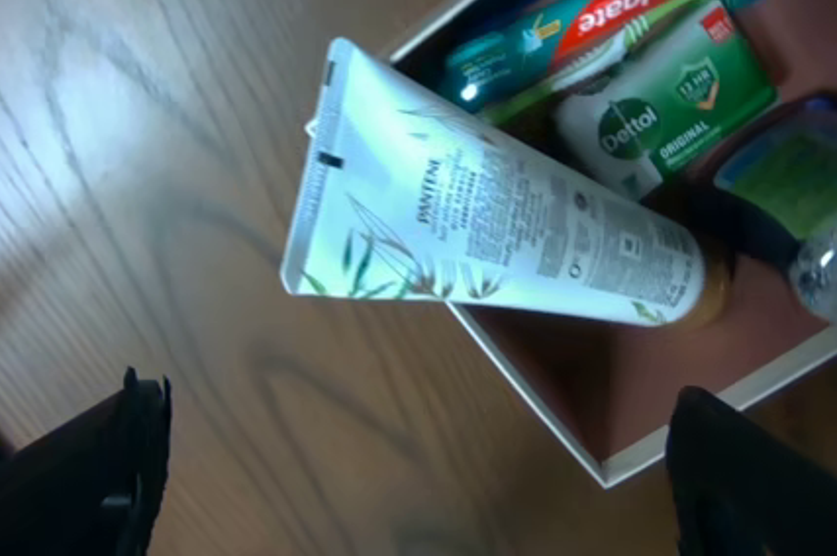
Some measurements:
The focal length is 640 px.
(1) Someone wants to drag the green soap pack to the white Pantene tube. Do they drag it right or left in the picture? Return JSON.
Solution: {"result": "left"}
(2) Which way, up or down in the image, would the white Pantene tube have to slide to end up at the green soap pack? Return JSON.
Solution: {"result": "up"}
